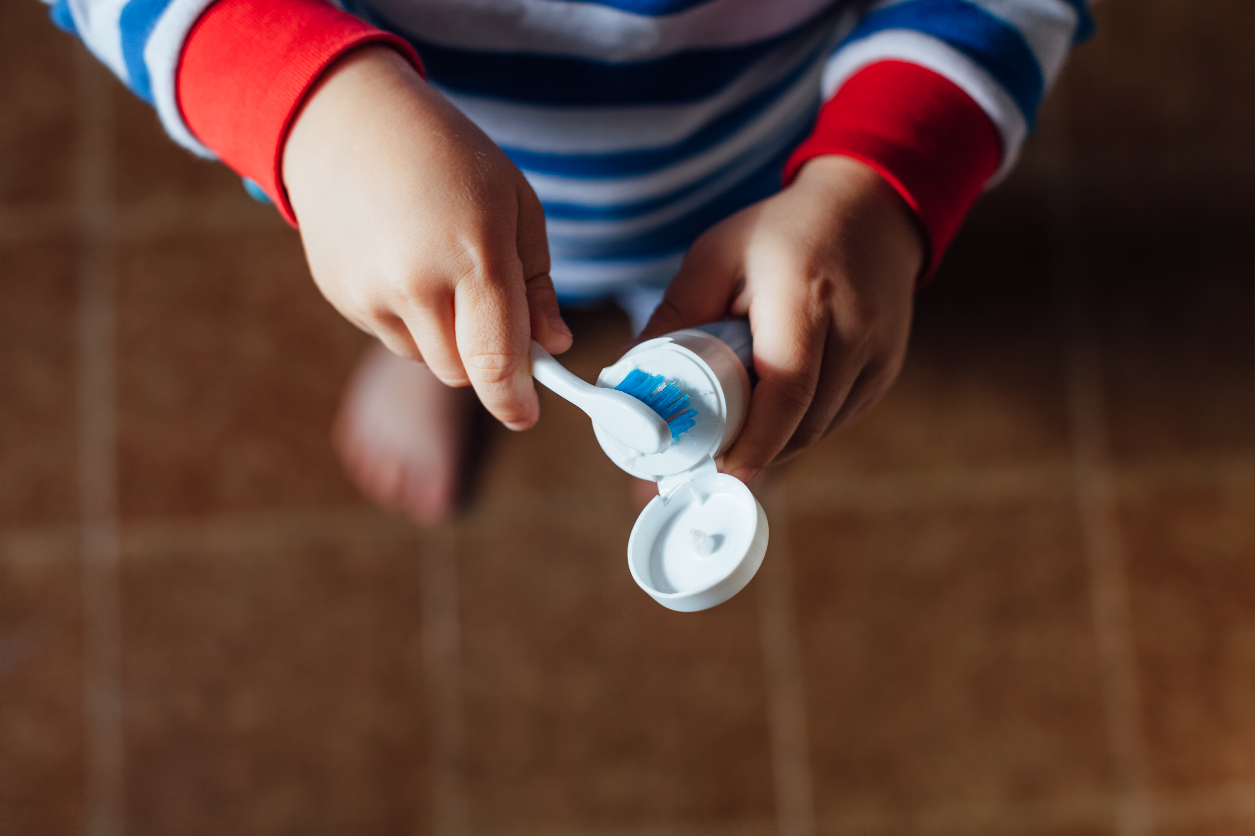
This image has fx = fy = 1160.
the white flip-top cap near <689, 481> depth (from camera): 10 in
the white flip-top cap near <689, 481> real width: 1 in
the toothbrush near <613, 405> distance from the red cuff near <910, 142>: 4 in
